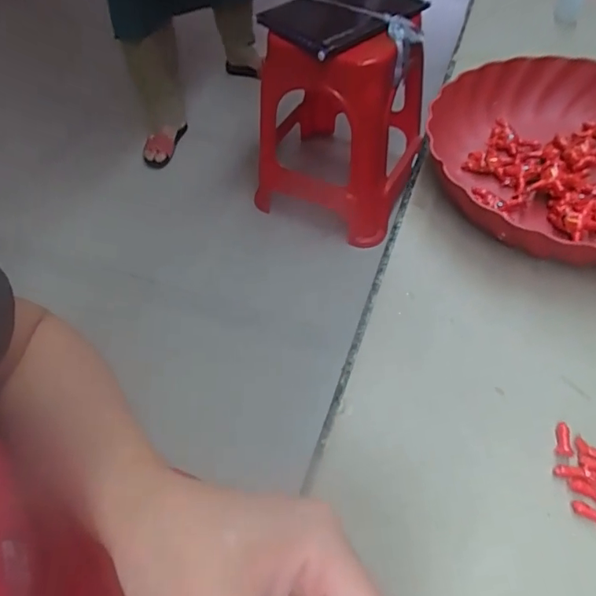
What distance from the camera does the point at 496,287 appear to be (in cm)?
37.9

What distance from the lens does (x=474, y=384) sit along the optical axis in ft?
1.100

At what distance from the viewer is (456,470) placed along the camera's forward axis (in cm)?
30.5

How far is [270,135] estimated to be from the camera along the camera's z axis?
50.59 inches

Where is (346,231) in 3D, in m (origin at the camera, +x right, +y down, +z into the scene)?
(0.128, -0.176, 1.328)

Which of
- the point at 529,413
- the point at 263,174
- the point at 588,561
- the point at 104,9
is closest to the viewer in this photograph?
the point at 588,561

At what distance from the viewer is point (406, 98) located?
127.1 centimetres

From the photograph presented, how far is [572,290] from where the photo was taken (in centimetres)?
37.1

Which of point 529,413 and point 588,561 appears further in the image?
point 529,413

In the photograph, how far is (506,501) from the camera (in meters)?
0.294

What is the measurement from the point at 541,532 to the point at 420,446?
0.079m

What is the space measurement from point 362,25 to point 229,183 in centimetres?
70.4

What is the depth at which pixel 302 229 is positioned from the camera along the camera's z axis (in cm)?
143.1

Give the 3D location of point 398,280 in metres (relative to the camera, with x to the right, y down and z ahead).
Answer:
(0.077, -0.014, 0.383)

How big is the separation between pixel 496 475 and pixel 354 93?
918 mm

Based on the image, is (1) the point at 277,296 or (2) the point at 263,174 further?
(1) the point at 277,296

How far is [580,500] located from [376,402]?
0.416 ft

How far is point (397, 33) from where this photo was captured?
1.009 m

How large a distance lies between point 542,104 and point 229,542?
1.613 feet

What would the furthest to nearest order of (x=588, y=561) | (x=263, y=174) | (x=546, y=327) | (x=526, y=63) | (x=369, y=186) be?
(x=263, y=174)
(x=369, y=186)
(x=526, y=63)
(x=546, y=327)
(x=588, y=561)

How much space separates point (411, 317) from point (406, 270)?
41 mm

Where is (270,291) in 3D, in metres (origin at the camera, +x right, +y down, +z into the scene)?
(-0.088, -0.022, 1.646)

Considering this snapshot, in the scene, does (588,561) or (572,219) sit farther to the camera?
(572,219)
